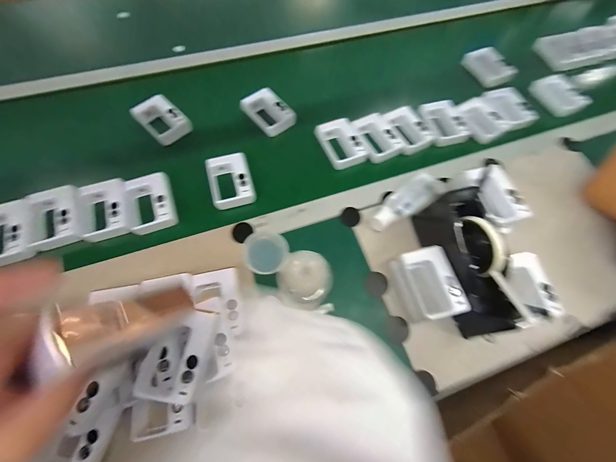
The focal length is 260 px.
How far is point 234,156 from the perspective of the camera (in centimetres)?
46.5

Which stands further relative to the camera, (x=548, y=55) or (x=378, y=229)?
(x=548, y=55)

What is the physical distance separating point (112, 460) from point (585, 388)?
39.36 inches

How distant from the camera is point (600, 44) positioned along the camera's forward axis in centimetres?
67.3

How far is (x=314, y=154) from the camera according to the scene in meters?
0.581

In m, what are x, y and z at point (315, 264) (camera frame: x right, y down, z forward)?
(0.009, 0.036, 0.278)

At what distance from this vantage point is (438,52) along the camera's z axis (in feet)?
2.060

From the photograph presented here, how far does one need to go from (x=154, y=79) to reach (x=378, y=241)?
1.930 ft

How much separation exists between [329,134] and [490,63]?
1.472 feet

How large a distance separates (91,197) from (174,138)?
17.9 cm

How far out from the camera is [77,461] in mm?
293

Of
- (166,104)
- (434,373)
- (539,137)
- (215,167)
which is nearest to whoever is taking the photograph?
(434,373)

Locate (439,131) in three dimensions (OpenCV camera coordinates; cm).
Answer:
(26.3, -19.8, 51.7)

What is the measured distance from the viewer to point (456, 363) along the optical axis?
1.205 feet

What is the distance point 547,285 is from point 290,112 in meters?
0.529

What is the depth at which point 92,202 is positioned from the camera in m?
0.445

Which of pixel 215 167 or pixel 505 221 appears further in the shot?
pixel 215 167

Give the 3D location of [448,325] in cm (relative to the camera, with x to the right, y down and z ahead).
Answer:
(21.2, 14.2, 38.9)

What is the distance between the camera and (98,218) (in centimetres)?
44.3

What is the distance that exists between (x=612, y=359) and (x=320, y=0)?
5.282 feet

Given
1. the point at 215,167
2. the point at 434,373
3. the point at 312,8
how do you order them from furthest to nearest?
the point at 312,8 > the point at 215,167 > the point at 434,373

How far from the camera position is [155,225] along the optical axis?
0.419 metres
